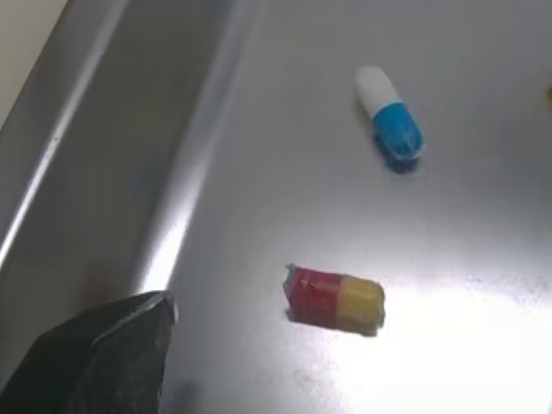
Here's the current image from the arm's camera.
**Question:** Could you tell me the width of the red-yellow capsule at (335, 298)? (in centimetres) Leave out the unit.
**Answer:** 1.1

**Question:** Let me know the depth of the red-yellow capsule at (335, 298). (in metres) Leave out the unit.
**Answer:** 0.127

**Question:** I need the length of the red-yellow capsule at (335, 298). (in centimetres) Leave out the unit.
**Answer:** 1.9

